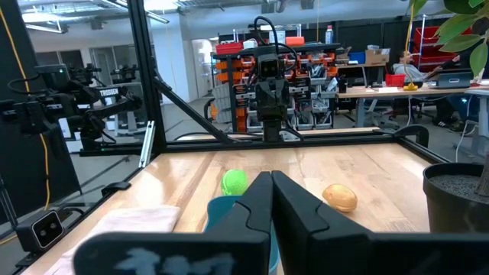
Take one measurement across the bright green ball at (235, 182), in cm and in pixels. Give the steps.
Physical size ≈ 5.2 cm
Endpoints: (221, 182), (247, 182)
Size in pixels = 247 − 221 = 26 px
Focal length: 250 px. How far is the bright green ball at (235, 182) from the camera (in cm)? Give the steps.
Depth = focal length × physical size / size in pixels = 250 × 5.2 / 26 = 50.0 cm
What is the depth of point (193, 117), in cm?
75.8
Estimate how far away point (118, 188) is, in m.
0.563
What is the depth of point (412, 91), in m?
2.199
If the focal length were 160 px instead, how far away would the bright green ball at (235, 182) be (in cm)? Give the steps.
Depth = focal length × physical size / size in pixels = 160 × 5.2 / 26 = 32.0 cm
